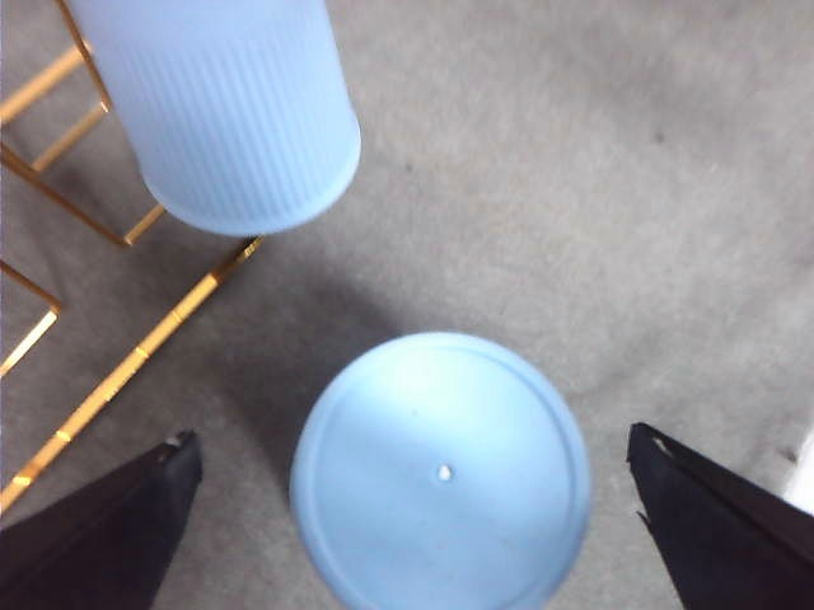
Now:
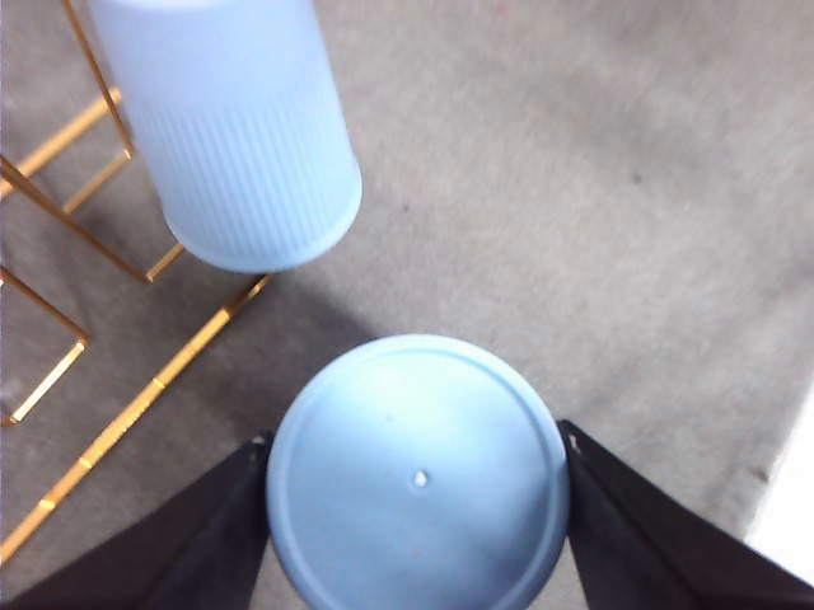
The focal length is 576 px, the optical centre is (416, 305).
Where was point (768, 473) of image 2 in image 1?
[798, 453]
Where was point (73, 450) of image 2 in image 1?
[46, 426]
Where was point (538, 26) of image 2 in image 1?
out of view
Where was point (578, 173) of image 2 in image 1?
[595, 131]
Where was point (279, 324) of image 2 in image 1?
[270, 293]
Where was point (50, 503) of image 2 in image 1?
[25, 480]
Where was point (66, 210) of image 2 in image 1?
[36, 167]
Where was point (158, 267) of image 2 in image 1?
[137, 230]
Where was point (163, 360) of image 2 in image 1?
[144, 330]
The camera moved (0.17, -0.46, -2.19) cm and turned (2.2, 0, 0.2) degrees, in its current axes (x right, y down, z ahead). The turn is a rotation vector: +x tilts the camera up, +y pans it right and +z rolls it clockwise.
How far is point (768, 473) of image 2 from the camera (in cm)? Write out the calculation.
Match in image 1: (798, 453)
Lens distortion: small
Without the rotation = (798, 453) rotated by (-2.2, 0, -0.2) degrees = (803, 475)
Shift in x = 803 - 768 = 35 px
Pixels from centre = 803 - 416 = 387 px
Depth = (focal length * move right - pixels from centre * move ahead) / shift = (576 * 0.17 - 387 * (-2.19)) / 35 = (97.92 - (-847.53)) / 35 = 945.45 / 35 = 27.0 cm
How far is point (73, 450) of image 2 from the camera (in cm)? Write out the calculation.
Match in image 1: (46, 426)
Lens distortion: small
Without the rotation = (46, 426) rotated by (-2.2, 0, -0.2) degrees = (43, 451)
Shift in x = 43 - 73 = -30 px
Pixels from centre = 43 - 416 = -373 px
Depth = (focal length * move right - pixels from centre * move ahead) / shift = (576 * 0.17 - (-373) * (-2.19)) / (-30) = (97.92 - 816.87) / (-30) = -718.95 / (-30) = 24.0 cm
